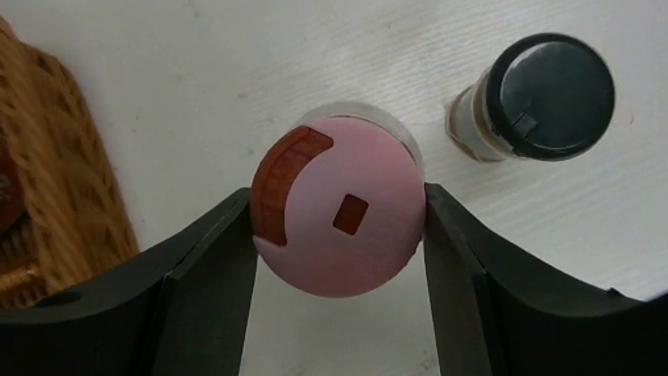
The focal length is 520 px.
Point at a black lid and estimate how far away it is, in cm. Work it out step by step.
Position in the image: (550, 96)
Endpoints: (505, 52), (594, 141)
Apparent size = √((594 − 505)² + (141 − 52)²) = 126 px
Actual size ≈ 4.0 cm
Depth = focal length × actual size / apparent size = 520 × 4.0 / 126 = 16.5 cm
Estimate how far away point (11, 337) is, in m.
0.044
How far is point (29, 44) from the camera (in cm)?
27.8
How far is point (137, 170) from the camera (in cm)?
27.1
